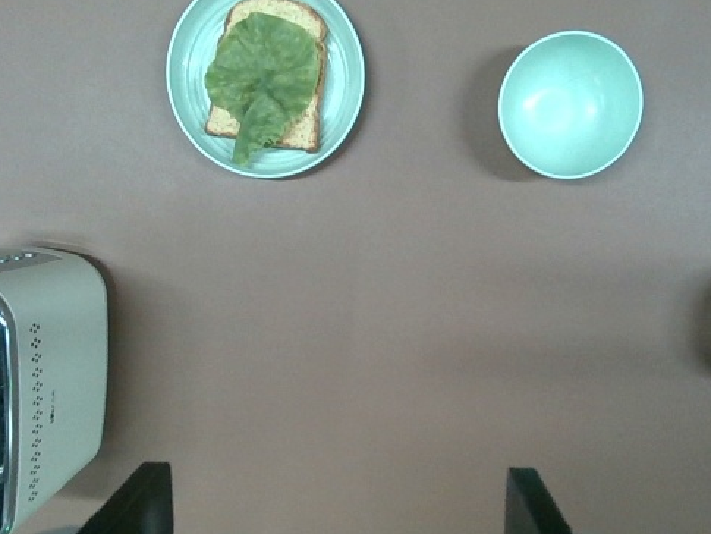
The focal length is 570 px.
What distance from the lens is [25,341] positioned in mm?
488

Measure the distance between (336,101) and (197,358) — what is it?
320 mm

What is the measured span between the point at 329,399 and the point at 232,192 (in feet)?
0.824

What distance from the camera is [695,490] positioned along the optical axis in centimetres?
62.3

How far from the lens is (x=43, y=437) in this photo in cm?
52.8

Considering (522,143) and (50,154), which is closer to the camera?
(522,143)

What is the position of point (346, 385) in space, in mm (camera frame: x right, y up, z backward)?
(-10, -133, -634)

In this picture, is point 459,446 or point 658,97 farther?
point 459,446

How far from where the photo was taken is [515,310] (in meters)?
0.611

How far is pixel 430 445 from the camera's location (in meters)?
0.636

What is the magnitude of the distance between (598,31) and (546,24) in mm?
54

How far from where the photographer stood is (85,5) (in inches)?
23.62

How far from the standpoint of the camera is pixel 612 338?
1.994 ft

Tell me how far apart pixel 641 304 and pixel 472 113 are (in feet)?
0.899

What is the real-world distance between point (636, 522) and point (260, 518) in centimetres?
43.9

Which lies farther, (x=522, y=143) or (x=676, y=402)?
(x=676, y=402)

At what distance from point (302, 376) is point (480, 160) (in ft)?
0.997

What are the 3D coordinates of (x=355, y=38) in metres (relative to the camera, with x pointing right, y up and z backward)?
(0.000, 0.224, -0.565)

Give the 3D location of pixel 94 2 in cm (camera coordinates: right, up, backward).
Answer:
(-26.9, 27.2, -59.9)

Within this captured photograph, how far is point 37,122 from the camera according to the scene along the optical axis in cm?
61.9

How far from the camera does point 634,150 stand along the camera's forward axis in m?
0.582
